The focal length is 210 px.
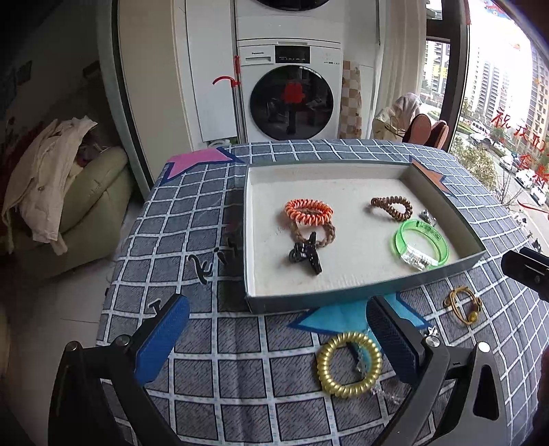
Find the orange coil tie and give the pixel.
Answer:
(307, 212)

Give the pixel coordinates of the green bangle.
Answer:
(420, 246)

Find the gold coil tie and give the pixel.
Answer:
[349,364]

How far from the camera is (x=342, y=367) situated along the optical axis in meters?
0.141

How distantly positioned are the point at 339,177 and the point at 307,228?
0.132 m

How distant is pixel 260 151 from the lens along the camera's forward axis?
40.3 centimetres

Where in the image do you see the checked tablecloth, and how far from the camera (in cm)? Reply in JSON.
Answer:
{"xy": [240, 394], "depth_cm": 12.8}

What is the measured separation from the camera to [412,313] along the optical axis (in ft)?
0.545

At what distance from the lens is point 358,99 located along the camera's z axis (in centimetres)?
111.2

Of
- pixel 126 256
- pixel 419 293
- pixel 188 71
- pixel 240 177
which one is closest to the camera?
pixel 419 293

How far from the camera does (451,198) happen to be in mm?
297

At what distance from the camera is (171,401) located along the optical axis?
0.119 meters

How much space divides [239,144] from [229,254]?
0.295m

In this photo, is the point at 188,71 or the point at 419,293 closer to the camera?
the point at 419,293

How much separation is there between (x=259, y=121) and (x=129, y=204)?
3.053 feet

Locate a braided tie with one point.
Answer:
(330,234)

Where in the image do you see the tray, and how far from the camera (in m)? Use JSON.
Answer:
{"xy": [360, 293], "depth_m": 0.166}

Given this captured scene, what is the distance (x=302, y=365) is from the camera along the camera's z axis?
0.474 feet

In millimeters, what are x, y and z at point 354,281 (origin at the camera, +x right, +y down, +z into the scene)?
(76, 46, 195)

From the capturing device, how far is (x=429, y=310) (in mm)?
165

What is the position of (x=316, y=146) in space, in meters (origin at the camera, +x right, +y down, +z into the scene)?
(0.083, -0.186, 0.415)

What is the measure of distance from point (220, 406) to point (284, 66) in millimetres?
1297
